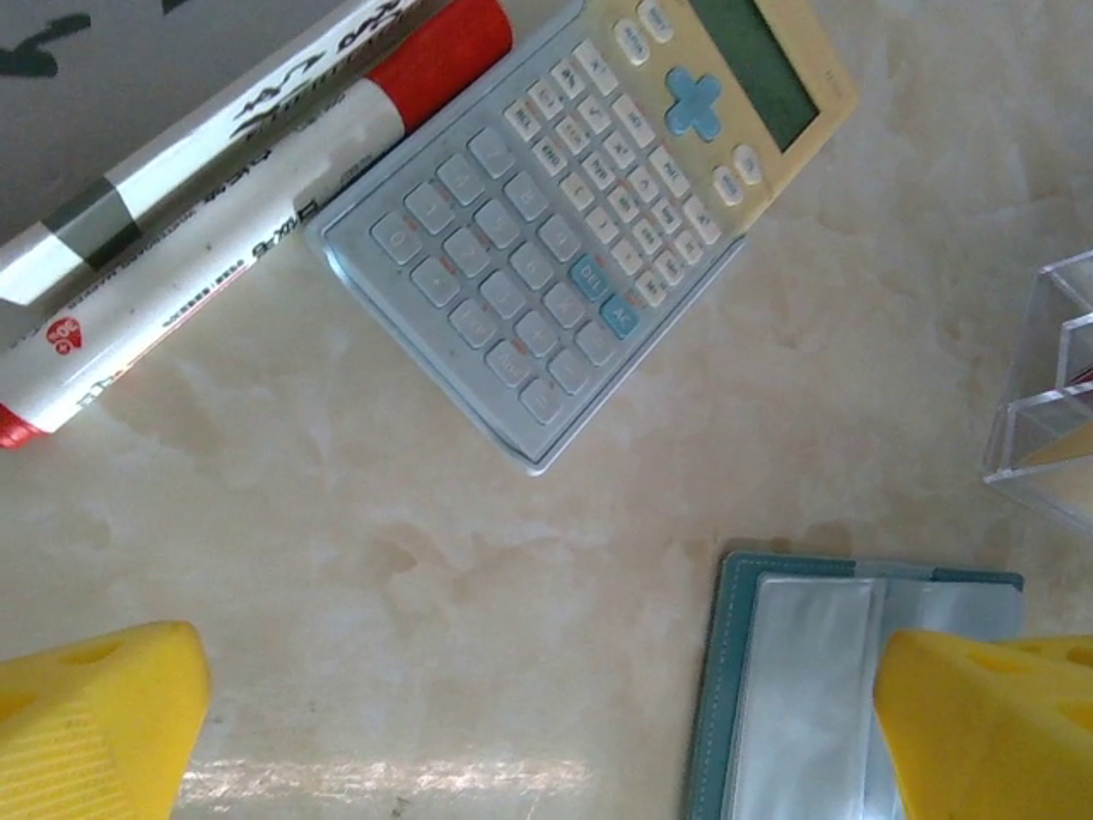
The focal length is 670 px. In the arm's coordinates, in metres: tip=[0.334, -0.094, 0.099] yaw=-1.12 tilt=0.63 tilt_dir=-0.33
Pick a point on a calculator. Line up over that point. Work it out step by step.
Calculator: pixel (540, 231)
Where the gripper would land: (384, 543)
Gap right in the picture ≈ 0.033 m
Gap up in the picture ≈ 0.078 m
Picture right, in the arm's axes = (cos(yaw), sin(yaw)) = (cos(-1.12), sin(-1.12)) = (0.436, -0.900)
Picture up, in the arm's axes = (-sin(yaw), cos(yaw)) = (0.900, 0.436)
Move = gap right · picture right + gap up · picture up = 0.033 · (0.436, -0.900) + 0.078 · (0.900, 0.436) = (0.085, 0.004) m
Target = tip + move = (0.334, -0.094) + (0.085, 0.004) = (0.419, -0.090) m
Distance to move = √(0.085² + 0.004²) = 0.085 m
Lined up already (within 0.02 m)? 0.085 ≥ 0.02, so no
